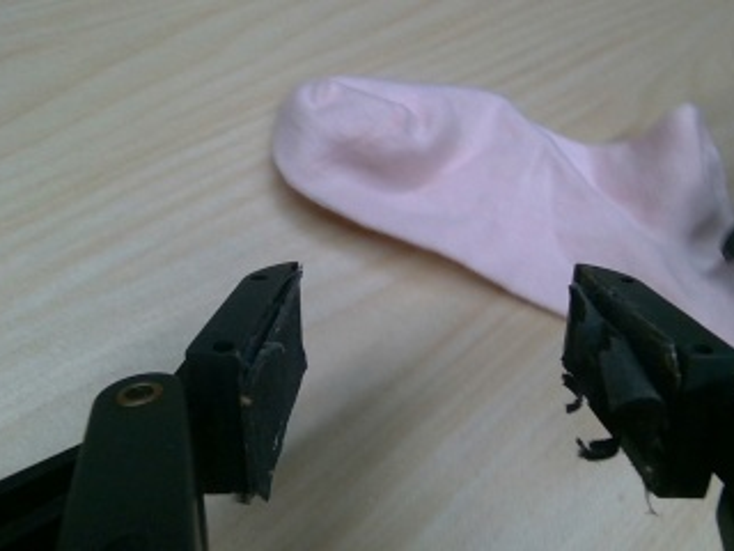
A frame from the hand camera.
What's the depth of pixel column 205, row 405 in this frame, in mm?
That's 71 mm.
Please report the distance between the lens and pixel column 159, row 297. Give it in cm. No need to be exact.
It's roughly 13 cm from the lens.
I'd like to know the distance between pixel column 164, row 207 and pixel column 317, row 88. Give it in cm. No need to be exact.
Somewhere around 7 cm.
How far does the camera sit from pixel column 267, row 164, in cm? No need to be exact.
Approximately 16 cm.
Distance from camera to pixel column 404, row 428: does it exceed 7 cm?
yes
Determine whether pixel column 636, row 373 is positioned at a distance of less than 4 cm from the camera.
no
